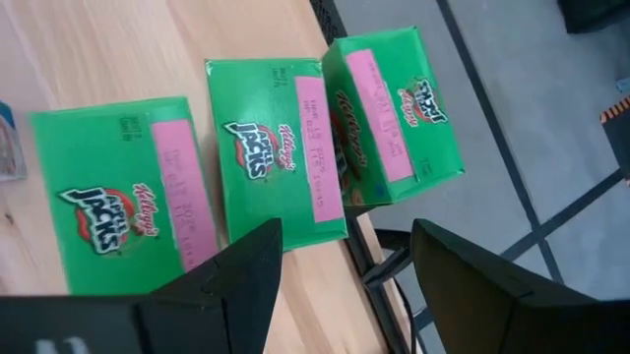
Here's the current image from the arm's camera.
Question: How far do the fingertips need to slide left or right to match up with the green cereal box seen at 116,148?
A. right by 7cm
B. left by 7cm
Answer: B

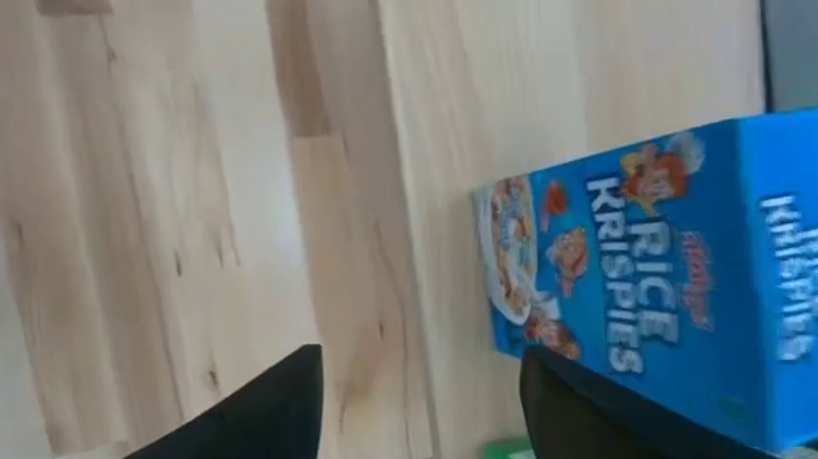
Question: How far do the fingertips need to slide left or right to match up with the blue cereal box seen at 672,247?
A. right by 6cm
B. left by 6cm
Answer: A

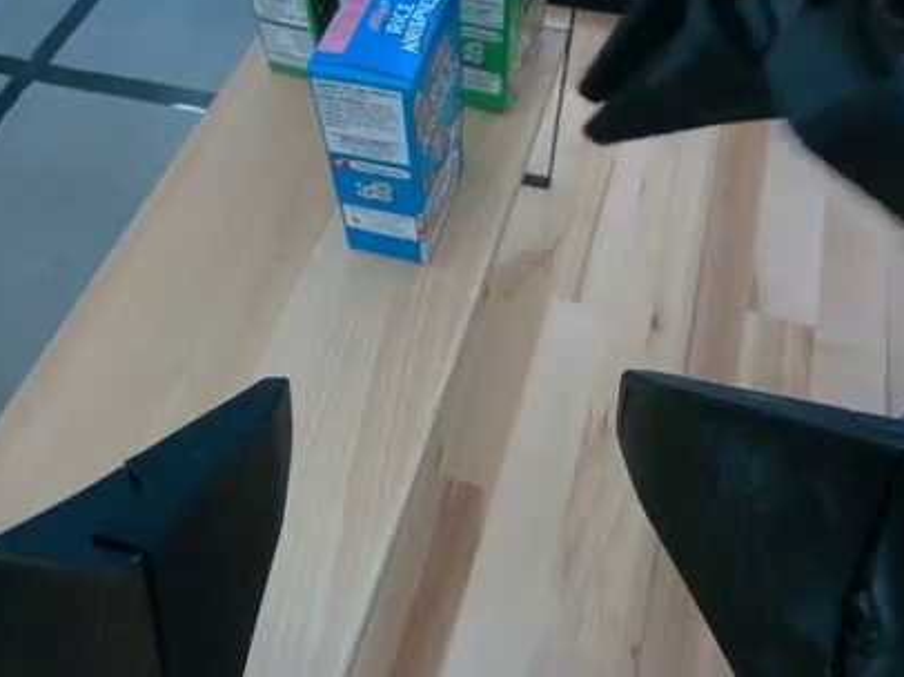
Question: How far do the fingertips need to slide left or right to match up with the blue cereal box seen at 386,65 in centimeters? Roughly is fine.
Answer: left by 1cm

